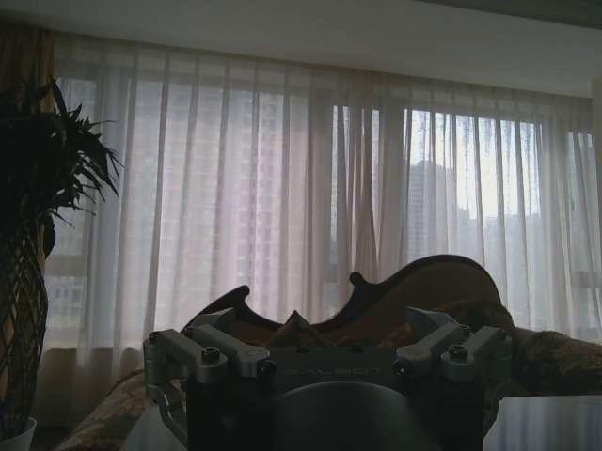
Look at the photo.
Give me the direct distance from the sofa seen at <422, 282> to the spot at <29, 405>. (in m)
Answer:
1.8 m
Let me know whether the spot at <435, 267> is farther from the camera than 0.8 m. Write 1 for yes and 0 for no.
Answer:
1
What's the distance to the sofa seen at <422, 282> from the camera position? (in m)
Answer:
1.8 m
